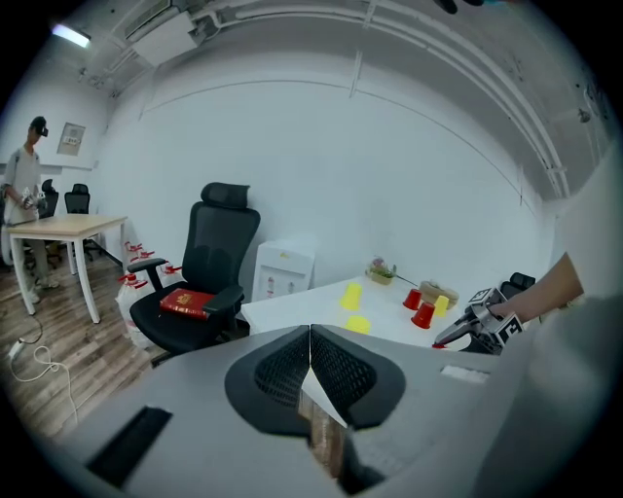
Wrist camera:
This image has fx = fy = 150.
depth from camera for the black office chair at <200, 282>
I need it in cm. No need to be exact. It's 85 centimeters away.
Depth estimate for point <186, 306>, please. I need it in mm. Its depth is about 596 millimeters.
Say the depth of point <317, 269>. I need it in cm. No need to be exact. That's 106 centimeters.
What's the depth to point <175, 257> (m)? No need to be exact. 1.11 meters or so.
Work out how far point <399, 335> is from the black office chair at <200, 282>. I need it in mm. 1120 millimeters
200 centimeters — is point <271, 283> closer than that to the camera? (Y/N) Y
